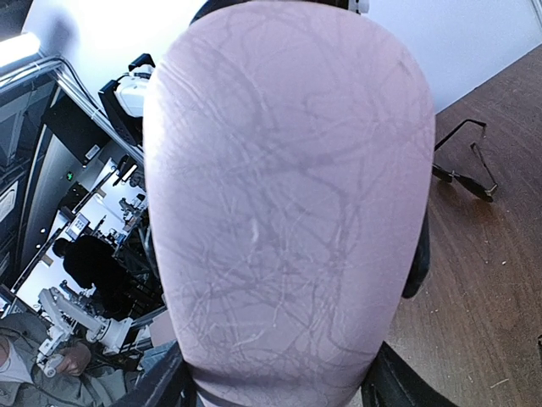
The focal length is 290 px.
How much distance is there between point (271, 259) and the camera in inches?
2.46

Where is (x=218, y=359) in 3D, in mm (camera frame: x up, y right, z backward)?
(-45, -16, -72)

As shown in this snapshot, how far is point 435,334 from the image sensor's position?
253mm

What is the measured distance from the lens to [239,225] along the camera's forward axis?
61 mm

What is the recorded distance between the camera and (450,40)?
460mm

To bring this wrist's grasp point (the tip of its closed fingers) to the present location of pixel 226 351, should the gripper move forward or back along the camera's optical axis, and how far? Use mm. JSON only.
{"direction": "back", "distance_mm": 21}

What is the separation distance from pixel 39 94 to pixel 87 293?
2.735m

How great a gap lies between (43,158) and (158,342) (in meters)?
4.378

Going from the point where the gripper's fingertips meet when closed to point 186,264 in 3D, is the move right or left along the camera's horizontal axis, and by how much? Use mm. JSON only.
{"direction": "left", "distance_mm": 22}

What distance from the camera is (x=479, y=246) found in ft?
0.917

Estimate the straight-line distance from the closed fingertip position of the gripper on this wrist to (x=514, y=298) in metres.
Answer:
0.270

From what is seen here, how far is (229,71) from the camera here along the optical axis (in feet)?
0.173

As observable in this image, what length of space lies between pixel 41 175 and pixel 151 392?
4.982 meters

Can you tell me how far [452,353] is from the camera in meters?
0.224

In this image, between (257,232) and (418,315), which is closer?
(257,232)

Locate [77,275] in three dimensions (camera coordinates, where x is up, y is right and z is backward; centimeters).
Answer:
(-71.2, -189.2, -223.9)

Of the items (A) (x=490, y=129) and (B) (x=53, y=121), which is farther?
(B) (x=53, y=121)

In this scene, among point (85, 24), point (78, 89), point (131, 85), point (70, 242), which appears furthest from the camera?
point (70, 242)

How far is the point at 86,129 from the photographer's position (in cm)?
72.1

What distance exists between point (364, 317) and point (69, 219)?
150.02 inches

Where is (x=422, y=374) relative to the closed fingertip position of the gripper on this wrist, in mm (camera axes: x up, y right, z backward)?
(-124, 150, -141)

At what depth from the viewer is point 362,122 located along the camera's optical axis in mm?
55

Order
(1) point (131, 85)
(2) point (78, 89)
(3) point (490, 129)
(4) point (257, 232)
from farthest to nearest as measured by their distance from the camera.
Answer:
1. (2) point (78, 89)
2. (3) point (490, 129)
3. (1) point (131, 85)
4. (4) point (257, 232)

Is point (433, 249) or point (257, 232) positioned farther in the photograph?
point (433, 249)

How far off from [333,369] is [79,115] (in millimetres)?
916

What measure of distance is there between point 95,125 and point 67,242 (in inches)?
90.53

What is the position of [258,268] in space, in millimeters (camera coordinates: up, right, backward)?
(-15, -4, -63)
